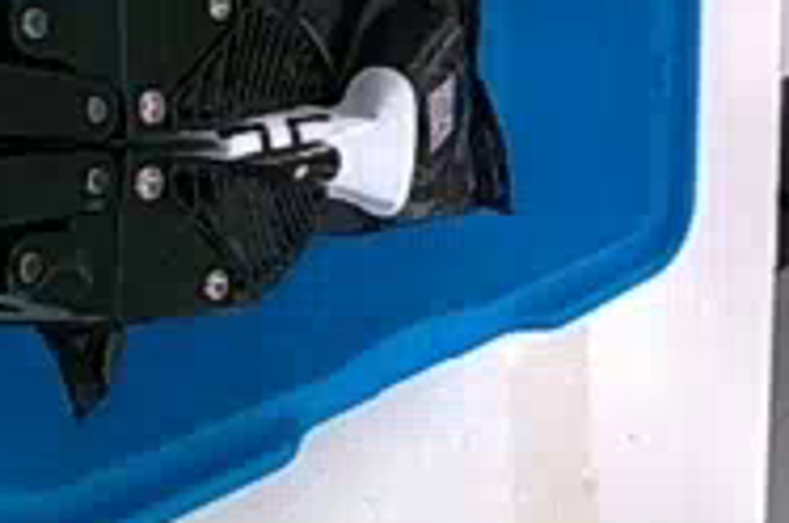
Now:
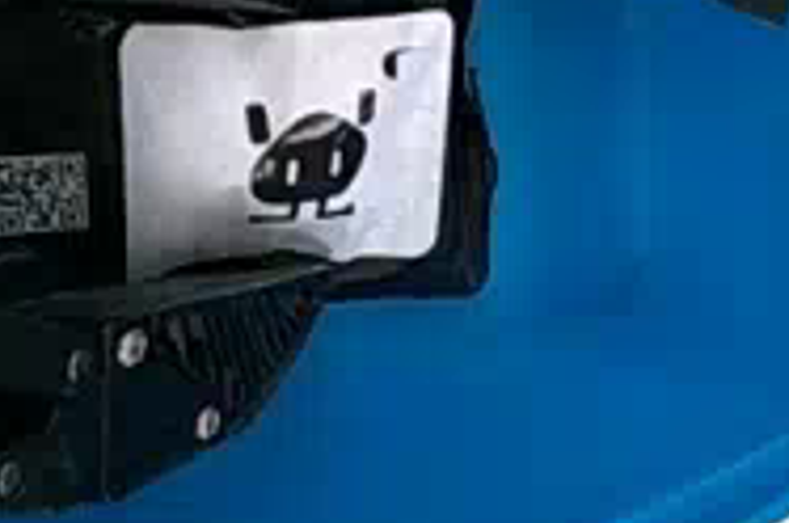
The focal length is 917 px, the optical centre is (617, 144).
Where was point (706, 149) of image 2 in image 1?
[555, 38]
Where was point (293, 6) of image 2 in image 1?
moved
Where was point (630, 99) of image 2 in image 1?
[495, 0]
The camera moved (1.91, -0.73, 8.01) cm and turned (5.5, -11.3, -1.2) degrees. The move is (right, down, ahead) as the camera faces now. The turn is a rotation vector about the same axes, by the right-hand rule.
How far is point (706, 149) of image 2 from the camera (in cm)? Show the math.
Same point in image 1: (555, 38)
Lens distortion: small
Corrected for the turn = (555, 38) rotated by (-5.5, 11.3, 1.2) degrees = (738, 127)
Parallax in x = 738 − 706 = 32 px
Pixels from centre = 738 − 617 = 121 px
Depth = (focal length × move right − pixels from centre × move ahead) ÷ parallax = (917 × 1.91 − 121 × 8.01) ÷ 32 = (1751.47 − 969.21) ÷ 32 = 782.26 ÷ 32 = 24.4 cm
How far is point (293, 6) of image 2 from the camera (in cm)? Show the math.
Same point in image 1: it moved, so can't triangulate
Depth ≈ 17.0 cm
